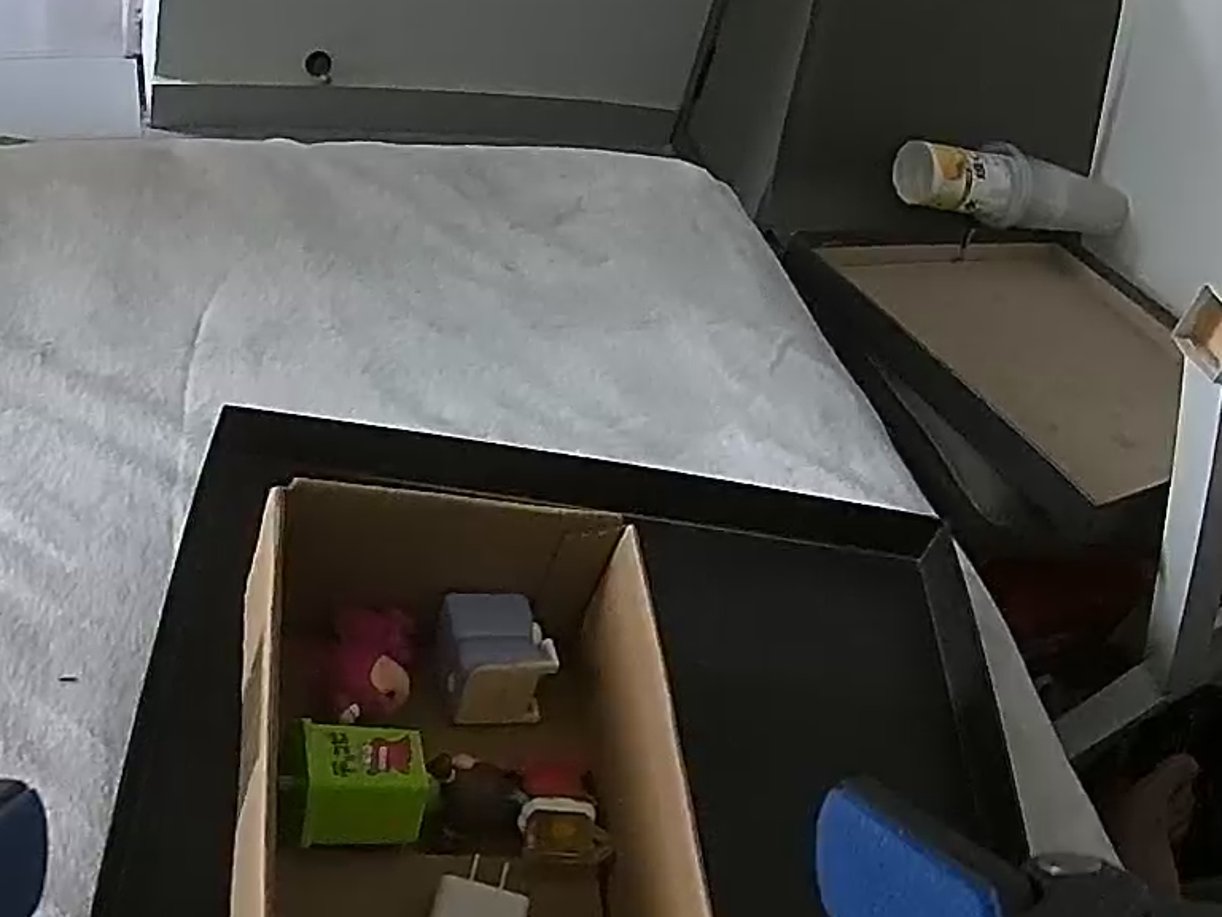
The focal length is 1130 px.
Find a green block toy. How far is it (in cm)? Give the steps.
Position in the image: (361, 785)
Edges: (305, 784), (432, 786)
Size in pixels = √((432 - 305)² + (786 - 784)²) = 127 px
True size ≈ 4.7 cm
Distance from the camera = focal length · true size / size in pixels = 1130 · 4.7 / 127 = 41.8 cm
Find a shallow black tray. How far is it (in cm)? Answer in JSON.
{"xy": [836, 623], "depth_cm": 58.2}
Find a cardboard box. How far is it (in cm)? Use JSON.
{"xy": [653, 702], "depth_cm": 42.2}
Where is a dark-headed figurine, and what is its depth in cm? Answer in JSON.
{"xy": [533, 806], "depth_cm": 43.3}
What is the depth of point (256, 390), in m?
0.616
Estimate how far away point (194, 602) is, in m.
0.497
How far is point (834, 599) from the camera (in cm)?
59.5
